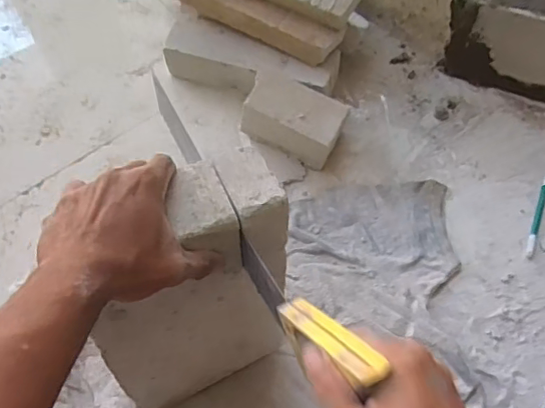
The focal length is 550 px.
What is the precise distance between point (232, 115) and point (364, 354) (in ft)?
2.212

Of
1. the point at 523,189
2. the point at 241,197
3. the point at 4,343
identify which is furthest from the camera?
the point at 523,189

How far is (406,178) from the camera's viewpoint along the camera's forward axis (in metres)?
0.867

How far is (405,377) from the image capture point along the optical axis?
314 mm

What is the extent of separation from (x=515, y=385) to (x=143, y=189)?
0.559 metres

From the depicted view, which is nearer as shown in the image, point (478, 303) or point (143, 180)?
point (143, 180)

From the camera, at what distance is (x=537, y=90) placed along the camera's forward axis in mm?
917

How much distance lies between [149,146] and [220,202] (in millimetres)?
485

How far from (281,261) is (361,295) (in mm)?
266

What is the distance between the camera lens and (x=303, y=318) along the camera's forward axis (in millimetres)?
392

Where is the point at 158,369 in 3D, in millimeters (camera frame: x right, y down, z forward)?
(-124, 181, 606)

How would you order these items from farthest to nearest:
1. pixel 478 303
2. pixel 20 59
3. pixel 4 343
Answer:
pixel 20 59 > pixel 478 303 > pixel 4 343

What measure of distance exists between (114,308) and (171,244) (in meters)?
0.095

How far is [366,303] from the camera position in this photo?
2.533ft

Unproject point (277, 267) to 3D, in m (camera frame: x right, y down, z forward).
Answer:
(0.004, 0.062, 0.540)

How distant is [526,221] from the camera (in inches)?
32.47

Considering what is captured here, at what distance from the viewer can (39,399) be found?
0.310 m

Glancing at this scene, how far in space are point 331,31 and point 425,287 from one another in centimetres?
41.0

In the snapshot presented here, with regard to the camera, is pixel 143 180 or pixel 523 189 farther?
pixel 523 189

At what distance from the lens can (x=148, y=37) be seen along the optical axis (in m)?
1.050

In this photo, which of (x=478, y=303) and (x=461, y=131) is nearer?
(x=478, y=303)

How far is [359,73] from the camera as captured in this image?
97.9 centimetres

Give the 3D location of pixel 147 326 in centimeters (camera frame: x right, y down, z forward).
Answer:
(-11.9, 11.7, 52.7)
